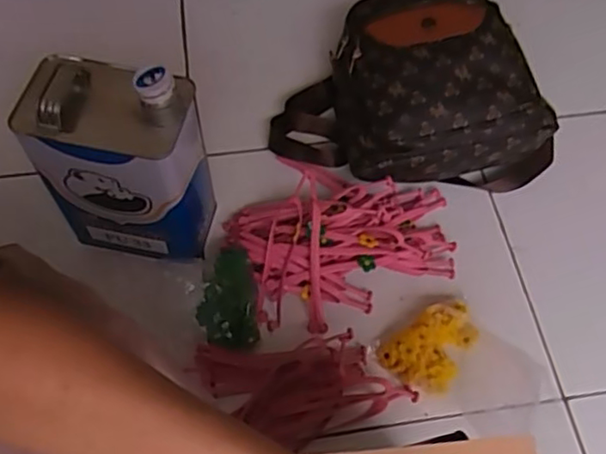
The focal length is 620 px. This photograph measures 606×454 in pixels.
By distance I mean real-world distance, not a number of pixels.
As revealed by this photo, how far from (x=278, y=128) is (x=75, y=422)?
2.055 feet

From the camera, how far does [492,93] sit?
740mm

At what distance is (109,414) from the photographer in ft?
0.92

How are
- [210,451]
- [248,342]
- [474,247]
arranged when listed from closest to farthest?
1. [210,451]
2. [248,342]
3. [474,247]

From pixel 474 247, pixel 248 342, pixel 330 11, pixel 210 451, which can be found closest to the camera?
pixel 210 451

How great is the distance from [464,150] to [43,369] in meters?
0.59

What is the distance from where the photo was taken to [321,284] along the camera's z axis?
744 millimetres

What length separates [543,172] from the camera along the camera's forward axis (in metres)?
0.84

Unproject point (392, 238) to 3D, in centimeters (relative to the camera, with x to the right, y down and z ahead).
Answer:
(10.6, 1.3, 74.3)

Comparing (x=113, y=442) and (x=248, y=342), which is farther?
(x=248, y=342)

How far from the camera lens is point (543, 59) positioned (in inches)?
41.88

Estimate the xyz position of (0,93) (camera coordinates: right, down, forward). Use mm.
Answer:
(-528, -233, 1075)

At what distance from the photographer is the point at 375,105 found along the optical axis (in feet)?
2.50

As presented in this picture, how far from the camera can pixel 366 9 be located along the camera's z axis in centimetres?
82.3

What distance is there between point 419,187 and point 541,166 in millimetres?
172

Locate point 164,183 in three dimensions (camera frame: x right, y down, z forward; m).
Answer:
(-0.137, -0.044, 0.615)

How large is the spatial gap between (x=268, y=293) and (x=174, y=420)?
18.38 inches

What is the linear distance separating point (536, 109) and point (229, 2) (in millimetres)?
568

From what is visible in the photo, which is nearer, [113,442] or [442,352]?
[113,442]

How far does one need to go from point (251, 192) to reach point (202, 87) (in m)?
0.37

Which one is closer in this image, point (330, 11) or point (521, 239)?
point (521, 239)

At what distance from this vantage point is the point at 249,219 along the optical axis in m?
0.78

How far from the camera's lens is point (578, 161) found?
2.818ft
